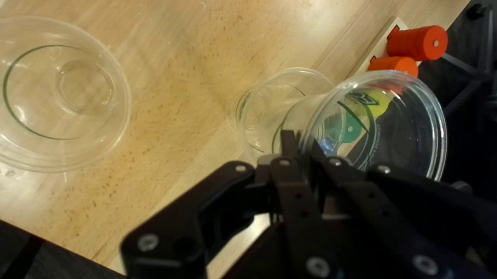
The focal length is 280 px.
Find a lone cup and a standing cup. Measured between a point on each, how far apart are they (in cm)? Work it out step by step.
Lone cup: at (64, 95), depth ≈ 26.5 cm
Standing cup: at (262, 116), depth ≈ 32.3 cm
Gap across the image ≈ 18.7 cm
Depth gap = 32.3 - 26.5 = 5.8 cm
Distance = sqrt(gap across the image^2 + depth gap^2) = sqrt(18.7^2 + 5.8^2) = 19.6 cm
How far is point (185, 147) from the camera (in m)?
0.306
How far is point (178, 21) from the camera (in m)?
0.281
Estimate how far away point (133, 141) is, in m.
0.290
